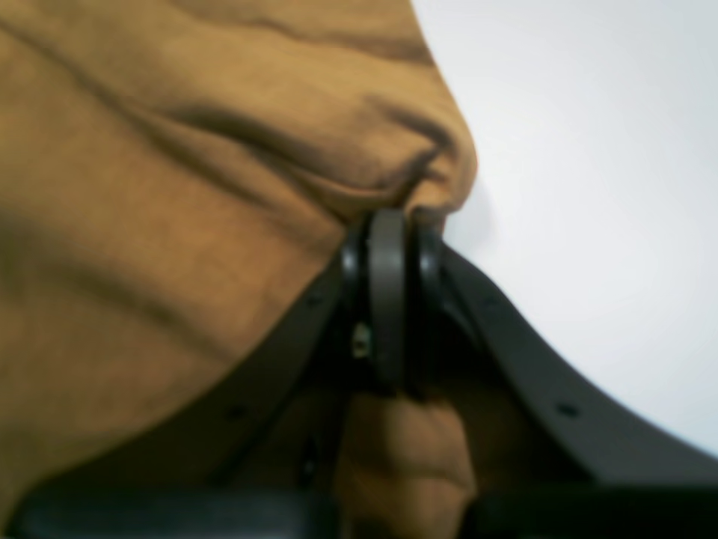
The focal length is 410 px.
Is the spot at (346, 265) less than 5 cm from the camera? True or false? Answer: false
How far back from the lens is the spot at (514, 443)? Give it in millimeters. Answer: ~61 mm
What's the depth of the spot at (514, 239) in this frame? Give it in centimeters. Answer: ~12.4 cm
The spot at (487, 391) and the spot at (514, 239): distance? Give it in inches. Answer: ~2.6 in
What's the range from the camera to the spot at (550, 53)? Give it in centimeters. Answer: ~12.7 cm
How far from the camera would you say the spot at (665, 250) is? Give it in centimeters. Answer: ~13.4 cm
